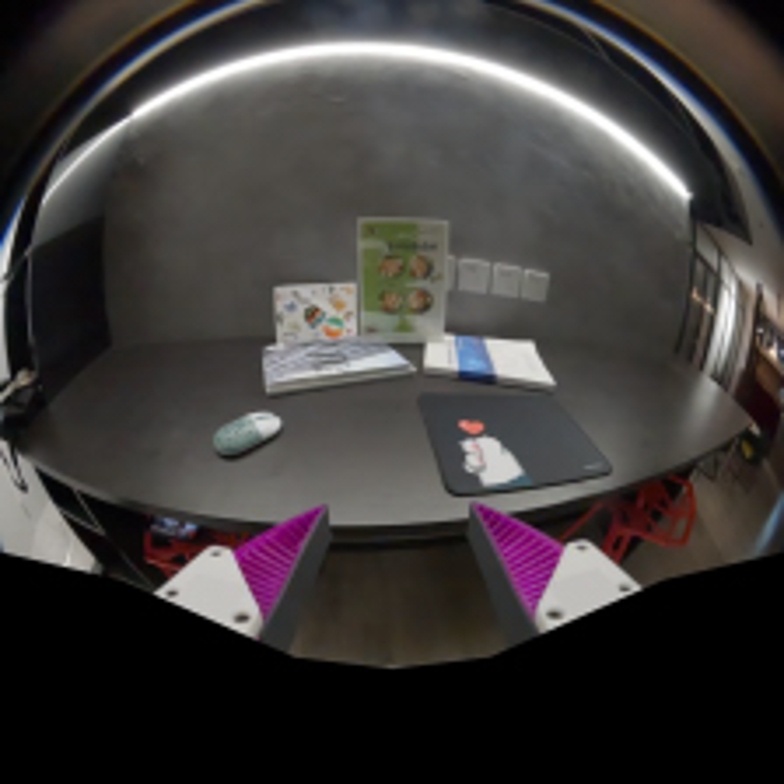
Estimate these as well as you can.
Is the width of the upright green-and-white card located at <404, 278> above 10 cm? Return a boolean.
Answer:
True
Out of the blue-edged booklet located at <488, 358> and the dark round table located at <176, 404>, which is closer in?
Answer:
dark round table
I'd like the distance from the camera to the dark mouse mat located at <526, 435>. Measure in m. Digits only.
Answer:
0.464
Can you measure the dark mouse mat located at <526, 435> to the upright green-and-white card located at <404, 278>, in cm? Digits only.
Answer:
45.5
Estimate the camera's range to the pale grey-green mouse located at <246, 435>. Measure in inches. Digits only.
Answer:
15.2
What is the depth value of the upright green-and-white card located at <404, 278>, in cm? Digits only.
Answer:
69.6
